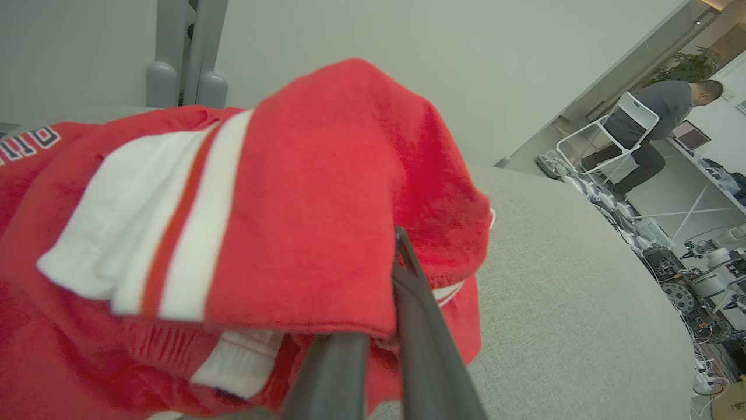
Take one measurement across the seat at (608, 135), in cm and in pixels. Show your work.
Real size ≈ 39.8 cm
Endpoints: (594, 121), (628, 155)
Apparent size = √((628 - 594)² + (155 - 121)²) = 48 px
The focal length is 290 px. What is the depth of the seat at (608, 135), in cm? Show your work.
Depth = focal length · real size / apparent size = 290 · 39.8 / 48 = 240.5 cm
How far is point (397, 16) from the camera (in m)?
0.48
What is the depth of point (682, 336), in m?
0.53
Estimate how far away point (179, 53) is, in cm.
41.6
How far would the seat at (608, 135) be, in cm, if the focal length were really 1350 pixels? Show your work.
Depth = focal length · real size / apparent size = 1350 · 39.8 / 48 = 1119.4 cm
